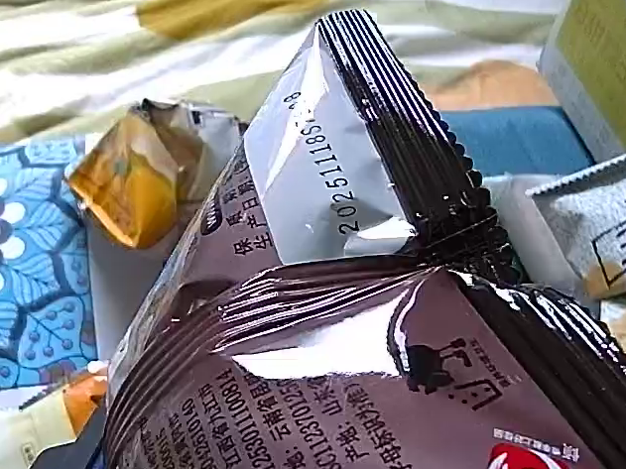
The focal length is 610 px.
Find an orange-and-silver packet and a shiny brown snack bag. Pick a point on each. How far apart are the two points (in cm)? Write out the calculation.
Orange-and-silver packet: at (144, 175), depth ≈ 27.3 cm
Shiny brown snack bag: at (413, 422), depth ≈ 6.7 cm
Gap in the image plane ≈ 10.2 cm
Depth gap = 27.3 − 6.7 = 20.6 cm
Straight-line distance = √(gap in the image plane² + depth gap²) = √(10.2² + 20.6²) = 23.0 cm
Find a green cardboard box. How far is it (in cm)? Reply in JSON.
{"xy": [620, 65], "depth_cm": 36.7}
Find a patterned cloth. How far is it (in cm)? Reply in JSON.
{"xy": [35, 266], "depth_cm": 32.2}
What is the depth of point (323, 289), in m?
0.080
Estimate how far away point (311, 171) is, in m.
0.092
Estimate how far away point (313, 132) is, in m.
0.096
